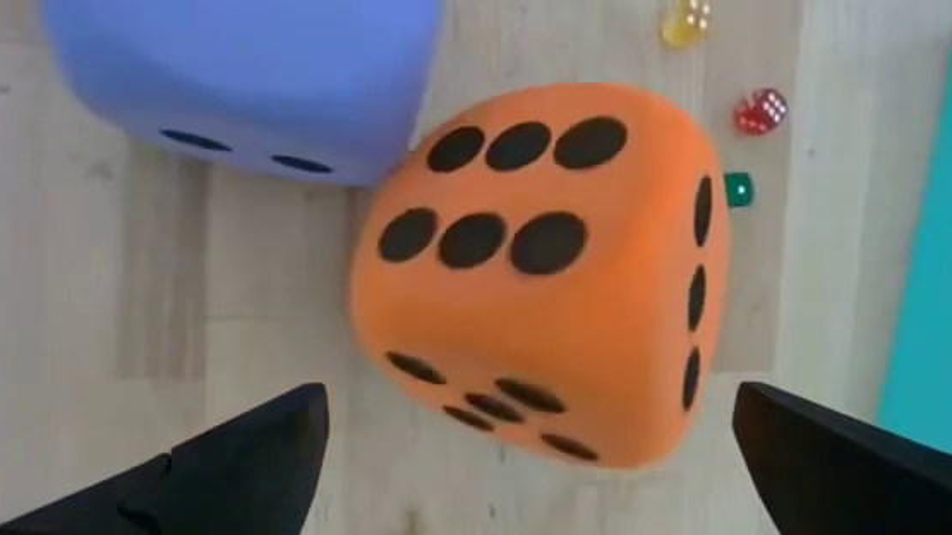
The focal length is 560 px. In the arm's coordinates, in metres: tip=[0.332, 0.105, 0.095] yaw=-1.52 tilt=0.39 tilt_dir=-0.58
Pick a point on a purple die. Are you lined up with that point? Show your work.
Purple die: at (265, 84)
Spot straight below the gripper: (442, 347)
Error right in the picture ≈ -0.051 m
Error up in the picture ≈ 0.064 m
Picture right, in the arm's axes = (cos(yaw), sin(yaw)) = (cos(-1.52), sin(-1.52)) = (0.051, -0.999)
Picture up, in the arm's axes = (-sin(yaw), cos(yaw)) = (0.999, 0.051)
Move = error right × picture right + error up × picture up = -0.051 × (0.051, -0.999) + 0.064 × (0.999, 0.051) = (0.061, 0.054) m
Target = tip + move = (0.332, 0.105) + (0.061, 0.054) = (0.393, 0.159) m
Length of the move = √(0.061² + 0.054²) = 0.081 m
Lined up (within 0.02 m)? 0.081 ≥ 0.02, so no
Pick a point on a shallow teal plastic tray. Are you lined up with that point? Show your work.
Shallow teal plastic tray: at (951, 396)
Spot straight below the gripper: (442, 347)
Error right in the picture ≈ 0.234 m
Error up in the picture ≈ -0.027 m
Picture right, in the arm's axes = (cos(yaw), sin(yaw)) = (cos(-1.52), sin(-1.52)) = (0.051, -0.999)
Picture up, in the arm's axes = (-sin(yaw), cos(yaw)) = (0.999, 0.051)
Move = error right × picture right + error up × picture up = 0.234 × (0.051, -0.999) + (-0.027) × (0.999, 0.051) = (-0.015, -0.235) m
Target = tip + move = (0.332, 0.105) + (-0.015, -0.235) = (0.317, -0.130) m
Length of the move = √((-0.015)² + (-0.235)²) = 0.235 m
Lined up (within 0.02 m)? 0.235 ≥ 0.02, so no
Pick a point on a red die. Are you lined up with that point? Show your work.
Red die: at (760, 108)
Spot straight below the gripper: (442, 347)
Error right in the picture ≈ 0.135 m
Error up in the picture ≈ 0.098 m
Picture right, in the arm's axes = (cos(yaw), sin(yaw)) = (cos(-1.52), sin(-1.52)) = (0.051, -0.999)
Picture up, in the arm's axes = (-sin(yaw), cos(yaw)) = (0.999, 0.051)
Move = error right × picture right + error up × picture up = 0.135 × (0.051, -0.999) + 0.098 × (0.999, 0.051) = (0.105, -0.130) m
Target = tip + move = (0.332, 0.105) + (0.105, -0.130) = (0.437, -0.025) m
Length of the move = √(0.105² + (-0.130)²) = 0.167 m
Lined up (within 0.02 m)? 0.167 ≥ 0.02, so no
